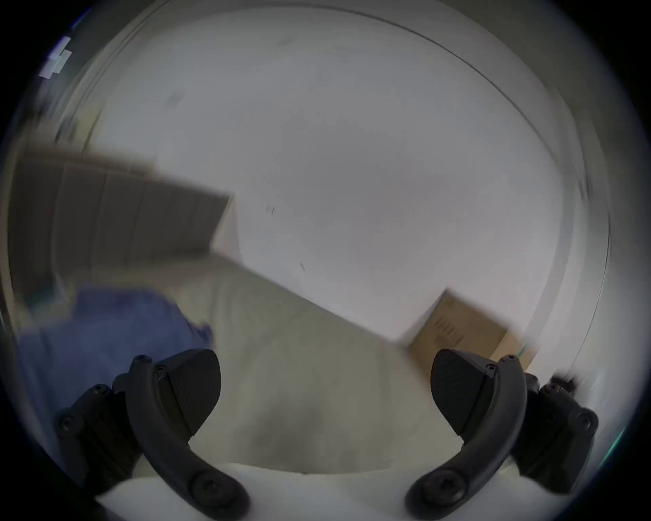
[request] I want to know how far the spot at (324, 429) is from the camera. Answer in a sentence.
[reply] That's 35.7 centimetres.
[request] Estimate the distance between the camera and the spot at (254, 339). Tell me briefly.
[reply] About 57.1 centimetres from the camera.
[request] What's the camera depth reading for the spot at (271, 230)? Tell me briefly.
[reply] About 109.4 centimetres from the camera.
